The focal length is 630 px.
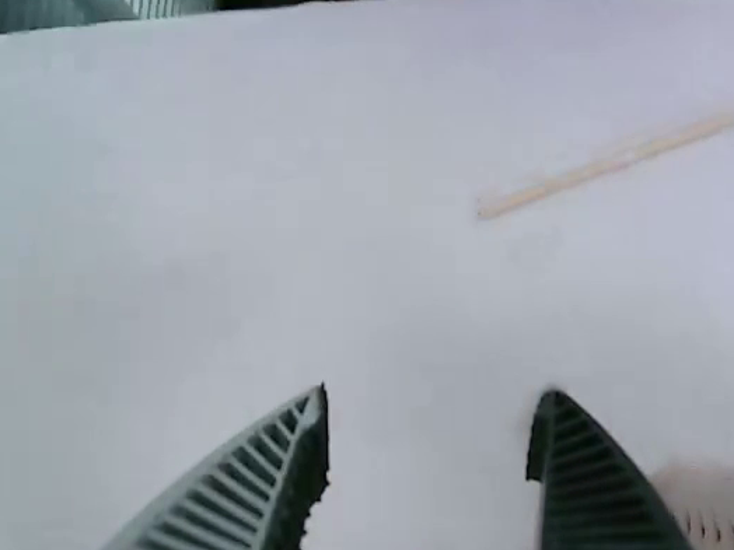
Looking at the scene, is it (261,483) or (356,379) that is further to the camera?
(356,379)

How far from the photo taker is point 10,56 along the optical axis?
16.32 inches

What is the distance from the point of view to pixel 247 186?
0.359m

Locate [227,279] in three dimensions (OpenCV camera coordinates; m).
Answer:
(-0.076, 0.002, 0.345)

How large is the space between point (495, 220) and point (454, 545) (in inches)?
6.35

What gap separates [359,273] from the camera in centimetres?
33.4

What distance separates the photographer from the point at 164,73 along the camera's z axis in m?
0.390

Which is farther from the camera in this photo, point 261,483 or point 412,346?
point 412,346

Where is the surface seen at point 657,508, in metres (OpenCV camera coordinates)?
(0.043, 0.034, 0.092)

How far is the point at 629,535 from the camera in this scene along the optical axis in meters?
0.088

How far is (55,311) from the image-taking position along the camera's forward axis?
355 mm

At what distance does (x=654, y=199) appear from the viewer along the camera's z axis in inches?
12.68

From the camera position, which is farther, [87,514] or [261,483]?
[87,514]

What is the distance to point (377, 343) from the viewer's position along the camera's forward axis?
321 mm

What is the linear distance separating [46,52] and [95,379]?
0.219 metres

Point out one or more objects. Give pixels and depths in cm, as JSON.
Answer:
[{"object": "loose chopstick", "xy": [639, 149], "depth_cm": 33.1}]

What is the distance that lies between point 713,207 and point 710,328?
61 millimetres

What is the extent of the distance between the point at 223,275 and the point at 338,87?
0.126 meters
